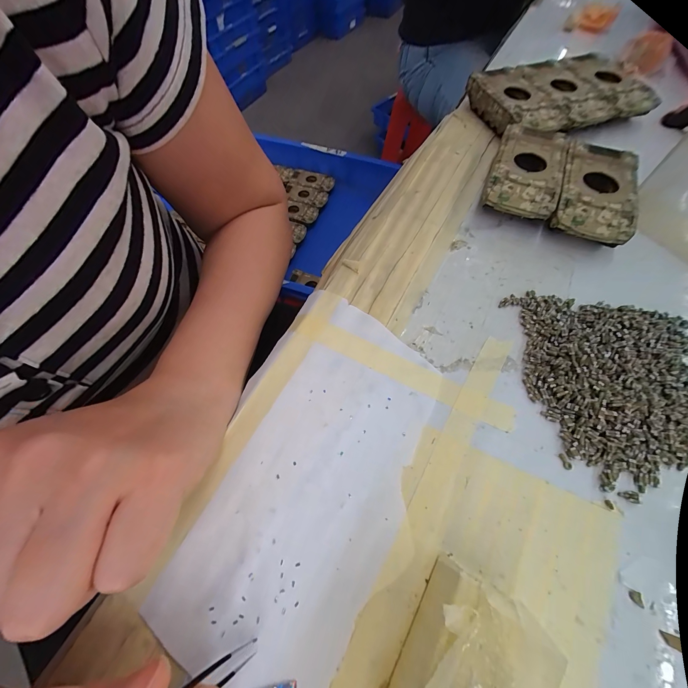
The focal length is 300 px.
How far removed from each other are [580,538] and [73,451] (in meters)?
0.22

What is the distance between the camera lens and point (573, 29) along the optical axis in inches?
15.30

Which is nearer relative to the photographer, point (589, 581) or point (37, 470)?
point (37, 470)

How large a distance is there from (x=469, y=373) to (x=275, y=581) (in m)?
0.15

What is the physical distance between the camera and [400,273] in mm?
208

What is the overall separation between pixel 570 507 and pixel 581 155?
0.25 m

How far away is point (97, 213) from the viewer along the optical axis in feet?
0.49

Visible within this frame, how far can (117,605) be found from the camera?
0.13m

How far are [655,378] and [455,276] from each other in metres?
0.13

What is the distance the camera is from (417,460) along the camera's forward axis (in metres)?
0.16

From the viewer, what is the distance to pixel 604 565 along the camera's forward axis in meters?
0.14

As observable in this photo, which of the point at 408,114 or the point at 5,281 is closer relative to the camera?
the point at 5,281

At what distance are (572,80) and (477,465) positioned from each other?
0.38 metres

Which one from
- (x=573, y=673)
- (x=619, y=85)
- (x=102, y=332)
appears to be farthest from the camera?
(x=619, y=85)

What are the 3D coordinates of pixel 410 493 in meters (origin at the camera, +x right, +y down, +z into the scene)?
(0.033, 0.075, 0.153)

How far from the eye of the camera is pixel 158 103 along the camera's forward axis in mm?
161

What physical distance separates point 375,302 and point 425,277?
43 mm

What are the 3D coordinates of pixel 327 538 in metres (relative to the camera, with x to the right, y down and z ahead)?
(-0.008, 0.093, 0.145)

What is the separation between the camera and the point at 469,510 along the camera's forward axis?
0.15 m

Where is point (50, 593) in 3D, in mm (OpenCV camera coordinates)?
(-84, 72, 87)

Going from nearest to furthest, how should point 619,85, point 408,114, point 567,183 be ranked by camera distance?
point 567,183 < point 619,85 < point 408,114

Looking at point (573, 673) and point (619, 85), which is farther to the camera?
point (619, 85)

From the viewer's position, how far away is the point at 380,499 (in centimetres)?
15.1
